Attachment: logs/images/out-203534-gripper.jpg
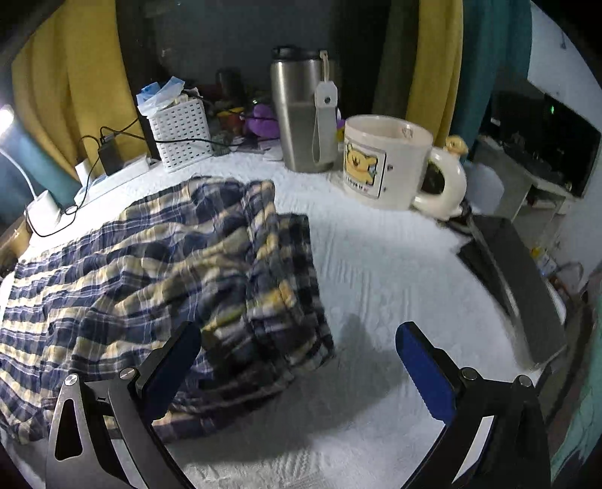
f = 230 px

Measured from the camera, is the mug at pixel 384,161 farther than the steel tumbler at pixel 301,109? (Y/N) N
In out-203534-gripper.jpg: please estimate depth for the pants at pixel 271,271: 10.8 cm
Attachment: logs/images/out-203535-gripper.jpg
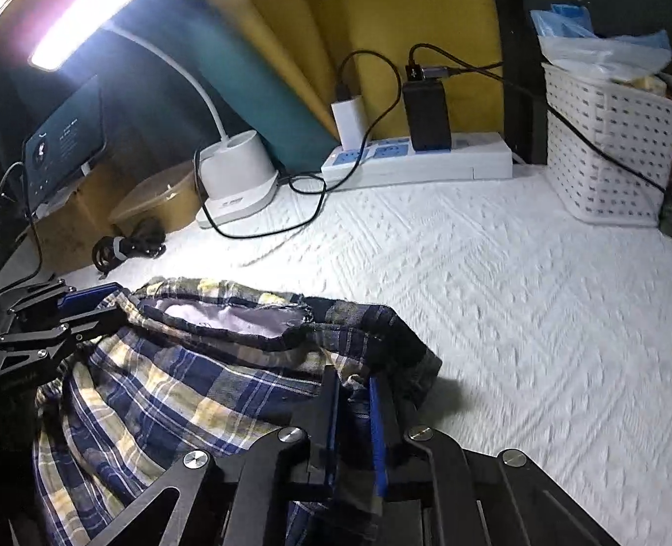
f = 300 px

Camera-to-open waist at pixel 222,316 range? 14.9 cm
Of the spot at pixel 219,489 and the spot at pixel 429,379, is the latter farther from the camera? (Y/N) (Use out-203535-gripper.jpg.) Y
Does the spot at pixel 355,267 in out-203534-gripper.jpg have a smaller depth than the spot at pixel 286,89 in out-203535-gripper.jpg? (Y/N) Y
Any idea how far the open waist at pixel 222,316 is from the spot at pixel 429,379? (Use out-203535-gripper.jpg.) 10.7 cm
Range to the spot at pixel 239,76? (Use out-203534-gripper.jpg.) 35.7 cm
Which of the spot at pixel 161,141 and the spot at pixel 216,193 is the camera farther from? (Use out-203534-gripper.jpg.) The spot at pixel 161,141
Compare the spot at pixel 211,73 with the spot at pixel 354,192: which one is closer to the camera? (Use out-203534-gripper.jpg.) The spot at pixel 354,192
